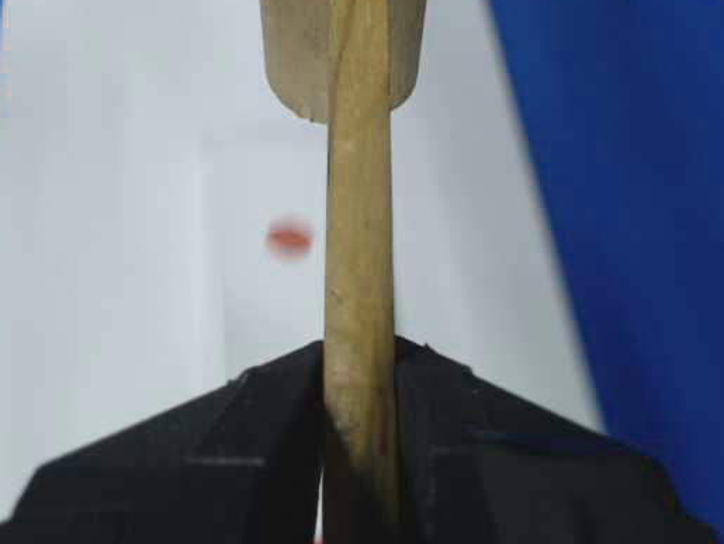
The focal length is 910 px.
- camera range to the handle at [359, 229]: 13.7 cm.
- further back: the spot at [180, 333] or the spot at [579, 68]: The spot at [579, 68].
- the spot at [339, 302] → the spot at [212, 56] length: 29.6 cm.
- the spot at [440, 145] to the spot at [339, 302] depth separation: 26.8 cm.
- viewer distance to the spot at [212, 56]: 40.5 cm.
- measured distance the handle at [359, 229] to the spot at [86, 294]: 22.2 cm.
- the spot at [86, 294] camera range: 33.4 cm.
